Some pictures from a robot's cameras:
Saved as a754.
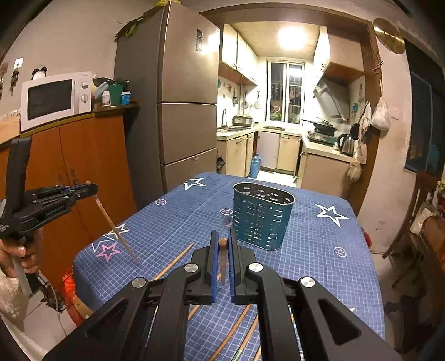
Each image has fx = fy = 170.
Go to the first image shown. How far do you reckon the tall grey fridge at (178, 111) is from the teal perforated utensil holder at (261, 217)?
It comes to 0.787 m.
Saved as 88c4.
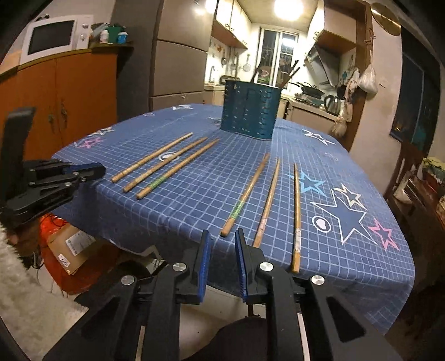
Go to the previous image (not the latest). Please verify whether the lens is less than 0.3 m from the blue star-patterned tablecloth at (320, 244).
no
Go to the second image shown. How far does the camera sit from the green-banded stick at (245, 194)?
0.210 m, roughly.
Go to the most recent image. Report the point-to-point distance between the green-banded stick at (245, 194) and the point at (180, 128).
They're about 0.300 m apart.
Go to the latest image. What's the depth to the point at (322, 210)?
Roughly 0.205 m from the viewpoint.
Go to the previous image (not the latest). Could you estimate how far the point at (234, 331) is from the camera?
About 0.217 m from the camera.
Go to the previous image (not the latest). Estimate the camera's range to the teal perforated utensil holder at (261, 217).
About 0.387 m from the camera.
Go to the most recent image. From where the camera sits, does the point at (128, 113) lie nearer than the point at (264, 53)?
yes
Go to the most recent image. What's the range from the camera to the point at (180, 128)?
0.421 m, roughly.
